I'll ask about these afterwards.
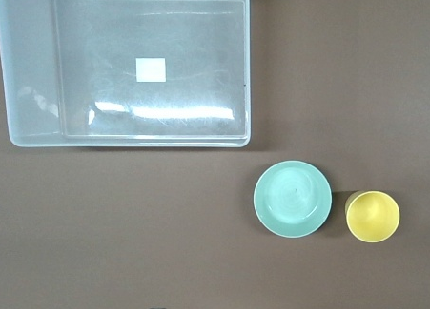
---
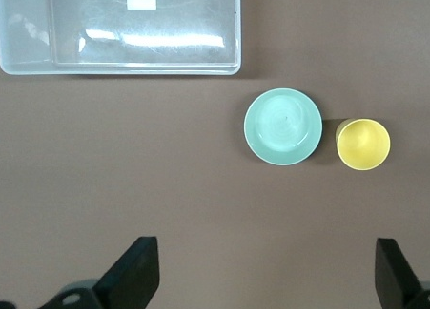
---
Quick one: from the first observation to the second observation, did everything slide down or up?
Up
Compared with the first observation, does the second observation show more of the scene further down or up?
Down
